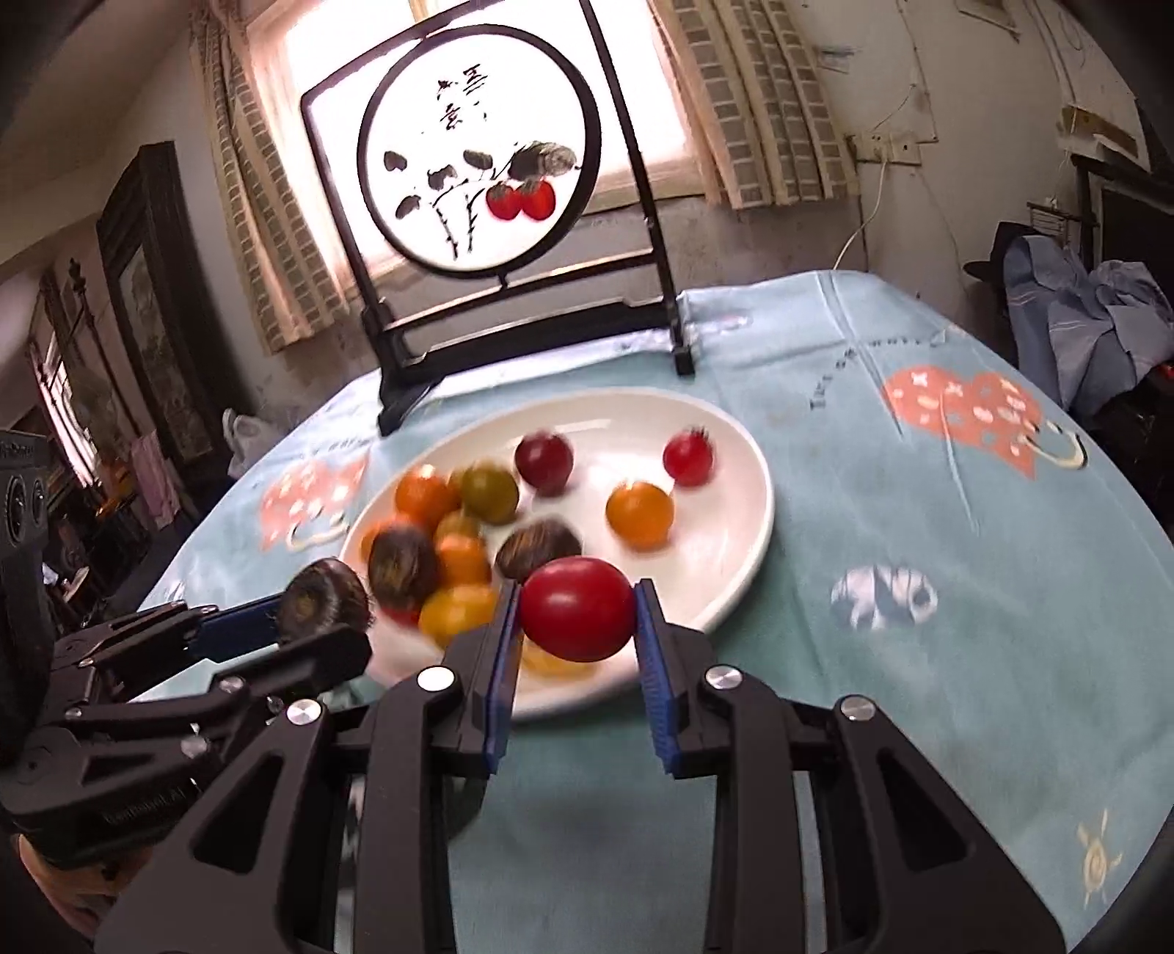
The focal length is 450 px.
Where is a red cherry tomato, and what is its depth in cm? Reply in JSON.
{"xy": [578, 607], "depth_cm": 10.5}
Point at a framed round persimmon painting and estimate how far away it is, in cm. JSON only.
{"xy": [476, 168], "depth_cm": 37.5}
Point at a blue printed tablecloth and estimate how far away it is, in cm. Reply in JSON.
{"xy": [917, 514], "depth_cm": 18.2}
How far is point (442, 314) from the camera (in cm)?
47.7
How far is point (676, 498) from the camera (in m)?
0.259
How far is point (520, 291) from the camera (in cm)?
45.3
